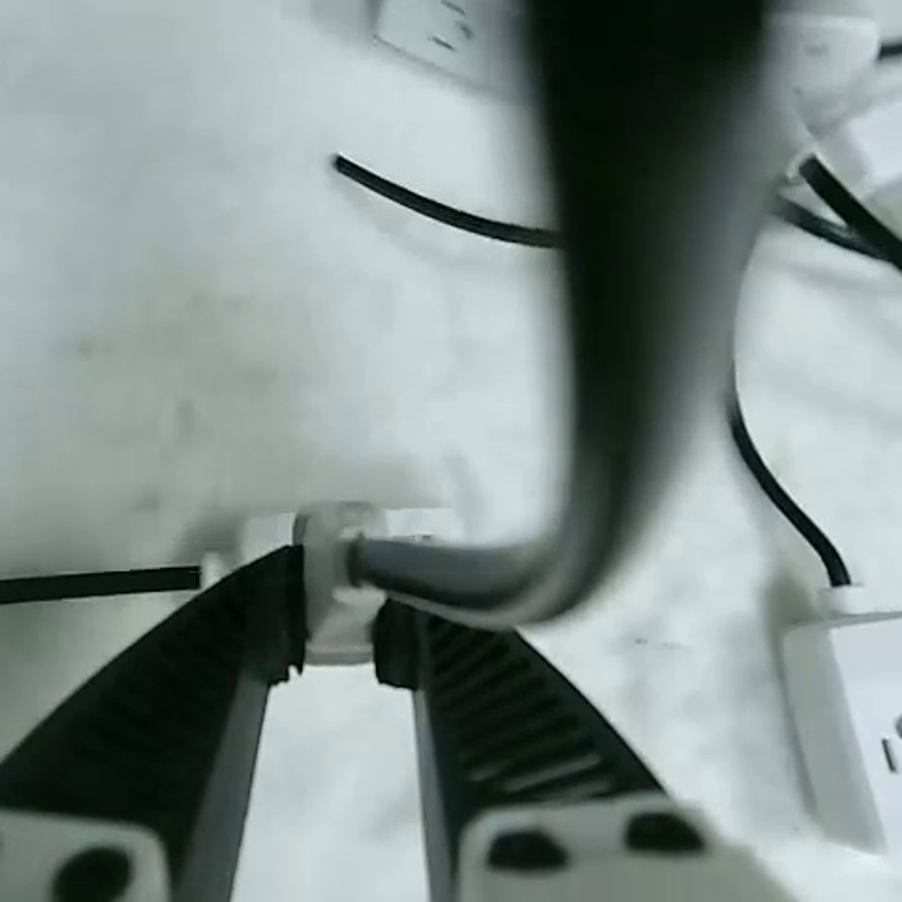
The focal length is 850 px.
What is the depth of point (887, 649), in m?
0.188
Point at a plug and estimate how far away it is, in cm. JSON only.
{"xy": [872, 694], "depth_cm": 18.4}
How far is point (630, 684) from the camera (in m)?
0.200
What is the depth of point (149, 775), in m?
0.085
